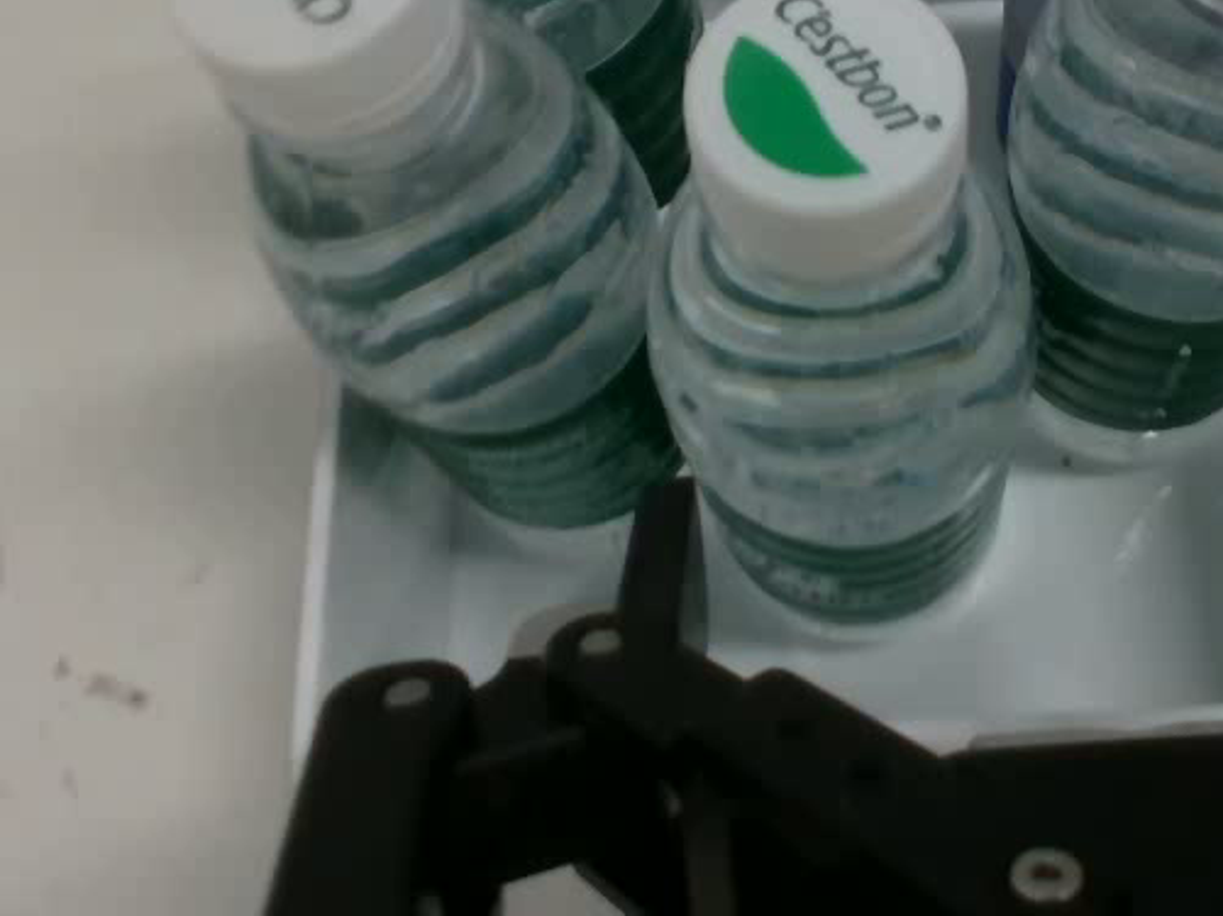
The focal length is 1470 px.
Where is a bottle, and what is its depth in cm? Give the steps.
Pixel: (457, 213)
Endpoints: (291, 302), (573, 76)
Apparent size = sqrt((573 - 291)^2 + (302 - 76)^2) = 361 px
Real size ≈ 5.2 cm
Distance = focal length * real size / apparent size = 1470 * 5.2 / 361 = 21.2 cm
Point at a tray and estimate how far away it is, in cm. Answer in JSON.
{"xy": [1180, 592], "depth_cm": 32.7}
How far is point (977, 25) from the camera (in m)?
0.382
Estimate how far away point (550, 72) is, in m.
0.216
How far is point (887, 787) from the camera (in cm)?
10.5
